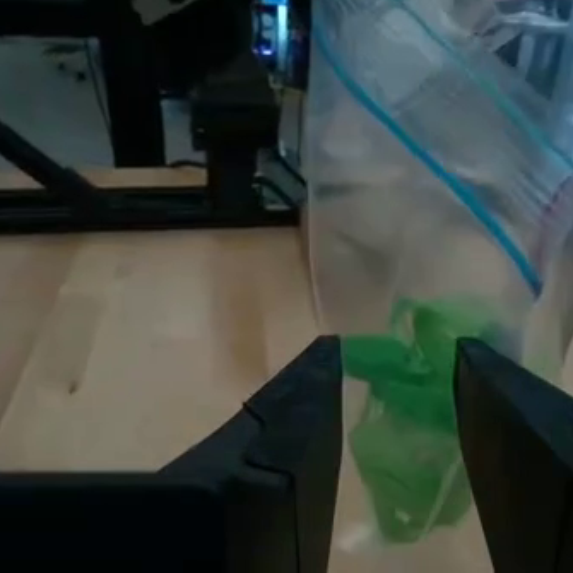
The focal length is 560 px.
Q1. Is the bag at [483, 88] to your left, gripper-wise? (yes/no)
A1. no

Q2. If the end effector travels 0.027 meters straight along where it's pointed, does it stop short of the bag at [483, 88]? (yes/no)
A2. yes

Q3. What is the vertical displacement of the bag at [483, 88] from the gripper axis in the gripper frame (m)? Reply in plain English.
A3. That's 0.050 meters up, gripper frame.

